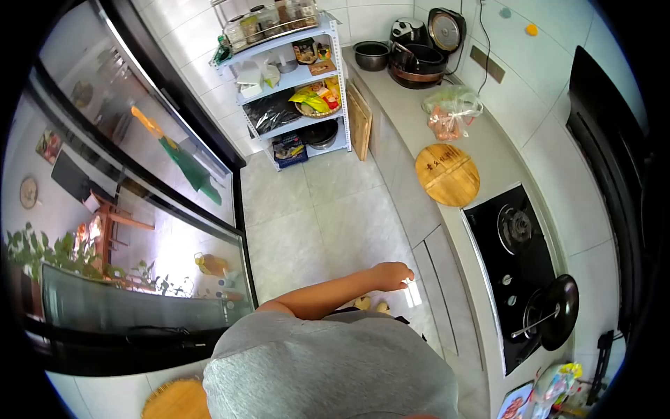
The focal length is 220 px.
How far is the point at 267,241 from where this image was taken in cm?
163.3

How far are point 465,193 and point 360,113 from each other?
3.138 feet

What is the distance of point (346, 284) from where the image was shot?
1.448ft

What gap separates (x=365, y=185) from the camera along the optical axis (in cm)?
167.6

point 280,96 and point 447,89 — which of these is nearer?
point 447,89

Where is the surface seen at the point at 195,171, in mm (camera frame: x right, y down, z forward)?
(-1005, -267, 1347)

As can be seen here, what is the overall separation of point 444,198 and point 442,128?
0.359m

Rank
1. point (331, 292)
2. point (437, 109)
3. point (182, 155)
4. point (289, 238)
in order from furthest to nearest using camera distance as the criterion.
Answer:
point (289, 238)
point (182, 155)
point (437, 109)
point (331, 292)

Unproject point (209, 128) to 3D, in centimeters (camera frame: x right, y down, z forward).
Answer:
(-97.2, -63.6, 142.6)

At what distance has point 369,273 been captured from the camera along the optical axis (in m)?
0.461

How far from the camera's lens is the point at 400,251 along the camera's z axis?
148.2 cm

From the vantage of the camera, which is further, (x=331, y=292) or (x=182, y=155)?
(x=182, y=155)

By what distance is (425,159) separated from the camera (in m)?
0.845

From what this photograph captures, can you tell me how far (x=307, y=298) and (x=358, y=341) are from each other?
19.9cm

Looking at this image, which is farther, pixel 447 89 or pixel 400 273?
pixel 447 89

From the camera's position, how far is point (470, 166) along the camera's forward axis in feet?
2.606

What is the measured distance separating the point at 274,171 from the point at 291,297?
1.641m

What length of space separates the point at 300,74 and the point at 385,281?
1.227 m

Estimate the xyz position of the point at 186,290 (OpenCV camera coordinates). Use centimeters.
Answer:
(-102.4, 58.3, 118.4)

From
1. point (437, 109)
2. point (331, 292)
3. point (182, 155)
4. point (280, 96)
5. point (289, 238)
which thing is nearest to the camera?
point (331, 292)

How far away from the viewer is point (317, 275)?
58.89 inches

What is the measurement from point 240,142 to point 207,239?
3.003 feet

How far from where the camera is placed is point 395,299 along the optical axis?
4.446ft
